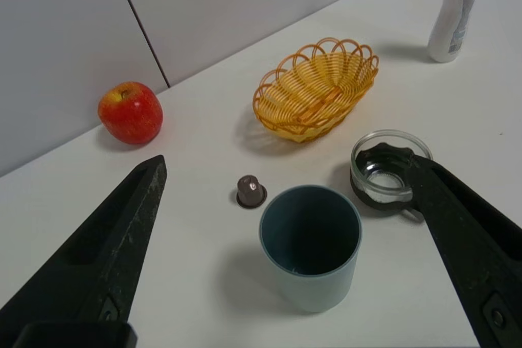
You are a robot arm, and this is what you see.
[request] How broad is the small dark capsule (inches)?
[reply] 1.4 inches.
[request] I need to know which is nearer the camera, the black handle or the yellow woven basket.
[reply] The black handle.
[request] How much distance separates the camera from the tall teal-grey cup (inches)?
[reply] 12.3 inches.
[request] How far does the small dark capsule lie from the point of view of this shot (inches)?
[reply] 14.0 inches.
